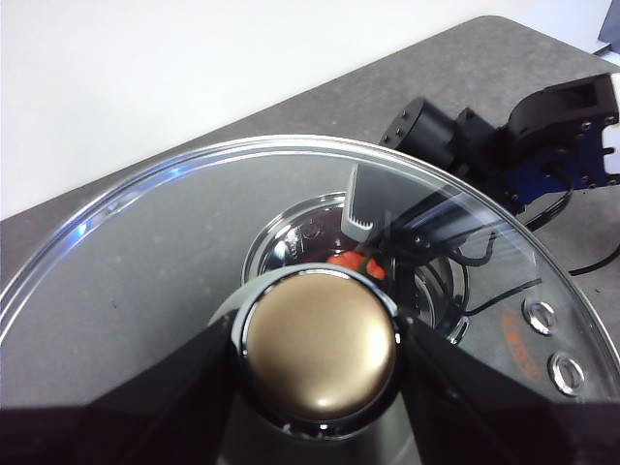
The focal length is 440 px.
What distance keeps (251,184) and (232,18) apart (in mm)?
678

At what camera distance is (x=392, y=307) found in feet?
0.397

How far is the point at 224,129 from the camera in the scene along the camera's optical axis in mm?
920

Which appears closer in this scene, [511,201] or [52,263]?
[52,263]

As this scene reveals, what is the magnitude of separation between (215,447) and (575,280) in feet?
2.036

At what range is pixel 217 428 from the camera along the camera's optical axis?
0.361 feet

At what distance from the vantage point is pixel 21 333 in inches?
6.46

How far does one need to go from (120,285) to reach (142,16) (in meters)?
0.651

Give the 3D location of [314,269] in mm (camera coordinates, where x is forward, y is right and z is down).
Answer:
(122, -1, 10)

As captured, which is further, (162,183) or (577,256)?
(577,256)

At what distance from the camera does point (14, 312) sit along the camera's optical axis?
165mm

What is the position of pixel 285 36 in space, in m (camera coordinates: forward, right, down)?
(0.859, -0.062, -0.383)

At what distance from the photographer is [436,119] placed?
34.9 cm

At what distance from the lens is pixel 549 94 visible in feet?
1.099

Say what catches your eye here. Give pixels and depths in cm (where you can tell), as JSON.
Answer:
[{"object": "lid", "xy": [145, 262], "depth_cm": 18.8}, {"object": "pot", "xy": [292, 227]}]

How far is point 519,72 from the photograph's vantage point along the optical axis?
965 millimetres

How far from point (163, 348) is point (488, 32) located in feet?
3.851

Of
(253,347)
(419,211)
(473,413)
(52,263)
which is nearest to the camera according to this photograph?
(473,413)
